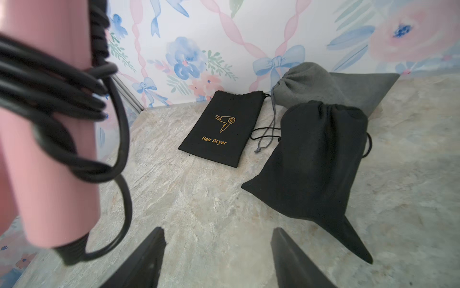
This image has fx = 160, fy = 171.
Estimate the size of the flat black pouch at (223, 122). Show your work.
True span ≈ 24.6 cm
Opposite edges: (207, 159), (236, 94)
Apparent span = sqrt((236 - 207)^2 + (159 - 94)^2) = 71 px
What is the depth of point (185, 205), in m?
0.42
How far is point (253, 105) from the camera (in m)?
0.52
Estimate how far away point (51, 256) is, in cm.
48.2
